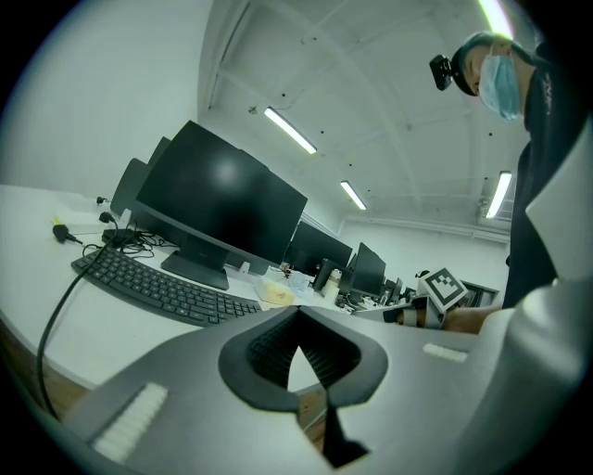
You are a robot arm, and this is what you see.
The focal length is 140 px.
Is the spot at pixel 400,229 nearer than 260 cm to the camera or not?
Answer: No
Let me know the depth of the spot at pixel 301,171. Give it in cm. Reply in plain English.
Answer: 391 cm or so.
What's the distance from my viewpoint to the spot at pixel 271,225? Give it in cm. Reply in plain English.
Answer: 51 cm or so.
